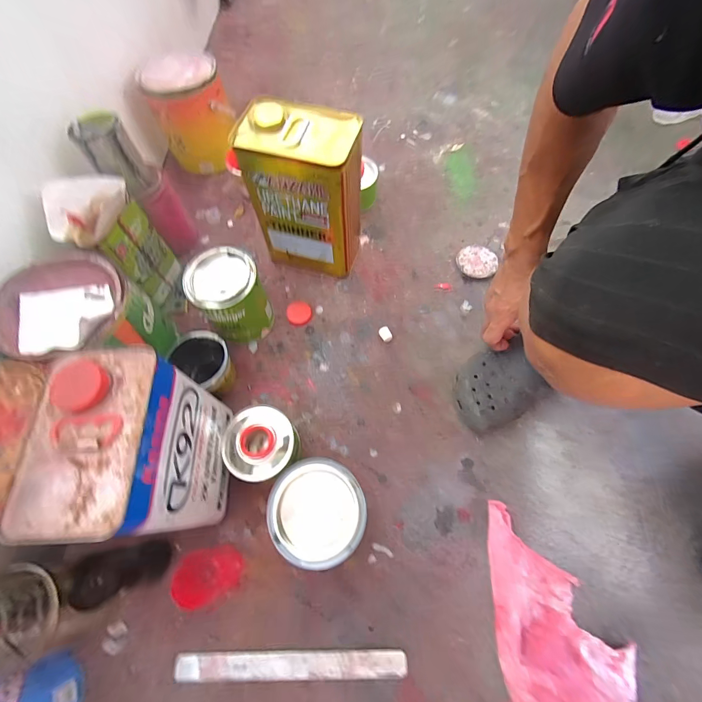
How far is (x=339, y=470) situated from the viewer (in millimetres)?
402

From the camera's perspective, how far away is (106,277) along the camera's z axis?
1.513 feet

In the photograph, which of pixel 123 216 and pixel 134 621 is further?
pixel 123 216

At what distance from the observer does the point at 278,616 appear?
44.9 centimetres

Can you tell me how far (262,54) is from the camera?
1.035m

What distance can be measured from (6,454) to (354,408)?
415 millimetres

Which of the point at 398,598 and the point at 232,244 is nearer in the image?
the point at 398,598

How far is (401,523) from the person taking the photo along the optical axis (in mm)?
495

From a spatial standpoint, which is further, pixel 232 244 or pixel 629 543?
pixel 232 244

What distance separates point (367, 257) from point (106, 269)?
433mm

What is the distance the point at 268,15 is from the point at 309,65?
42.9 centimetres

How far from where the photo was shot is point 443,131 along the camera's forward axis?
2.708ft

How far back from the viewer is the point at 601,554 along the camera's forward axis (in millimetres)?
471

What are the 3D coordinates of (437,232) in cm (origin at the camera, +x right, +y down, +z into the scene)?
(18.0, -24.5, 71.1)

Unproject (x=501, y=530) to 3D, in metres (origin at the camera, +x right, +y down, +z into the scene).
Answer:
(0.207, 0.246, 0.472)

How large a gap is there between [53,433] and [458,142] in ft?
3.026

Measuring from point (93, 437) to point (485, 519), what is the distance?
1.615ft

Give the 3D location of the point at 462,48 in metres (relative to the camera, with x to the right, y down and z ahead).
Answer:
(0.318, -0.862, 0.980)

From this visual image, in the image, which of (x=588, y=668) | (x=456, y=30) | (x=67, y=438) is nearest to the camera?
(x=67, y=438)

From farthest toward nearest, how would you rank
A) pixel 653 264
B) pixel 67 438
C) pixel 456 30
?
pixel 456 30
pixel 67 438
pixel 653 264

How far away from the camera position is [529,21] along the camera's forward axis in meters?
1.050

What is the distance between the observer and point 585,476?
51.2 centimetres

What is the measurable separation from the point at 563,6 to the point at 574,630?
5.325 feet
